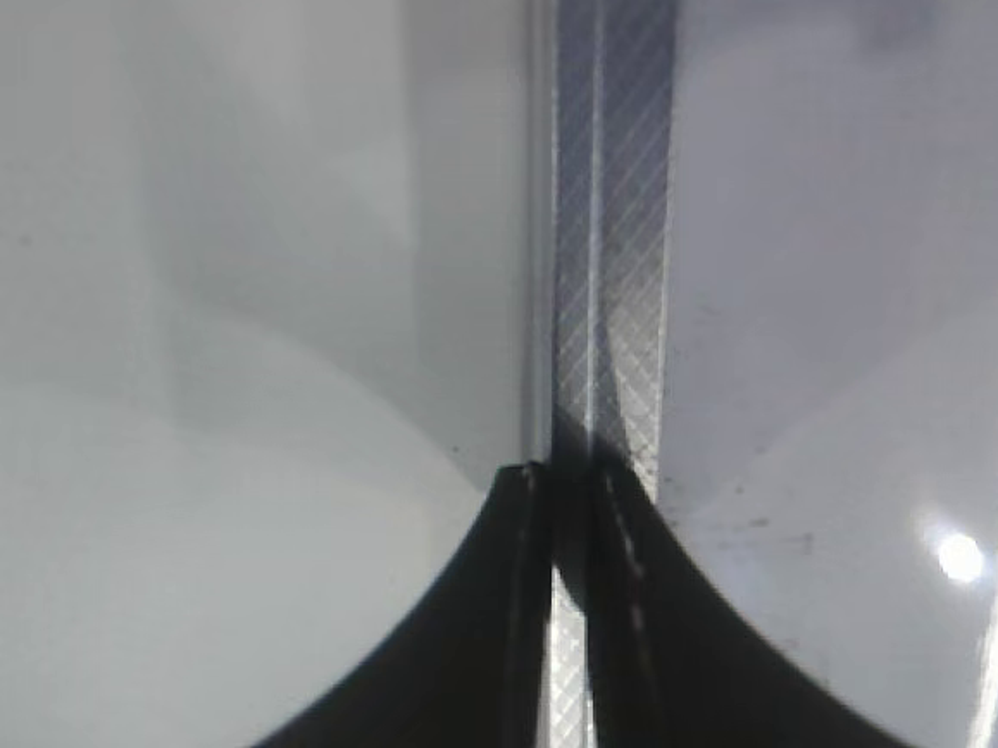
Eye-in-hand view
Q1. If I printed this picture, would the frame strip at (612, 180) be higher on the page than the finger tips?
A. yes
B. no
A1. A

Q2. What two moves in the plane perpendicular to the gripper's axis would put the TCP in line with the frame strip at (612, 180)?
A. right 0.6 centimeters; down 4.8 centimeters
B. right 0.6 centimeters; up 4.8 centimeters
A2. B

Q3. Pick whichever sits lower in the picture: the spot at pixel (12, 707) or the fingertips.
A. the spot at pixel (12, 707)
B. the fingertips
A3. A

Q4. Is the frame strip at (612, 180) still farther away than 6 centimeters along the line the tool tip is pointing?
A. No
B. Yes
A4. A

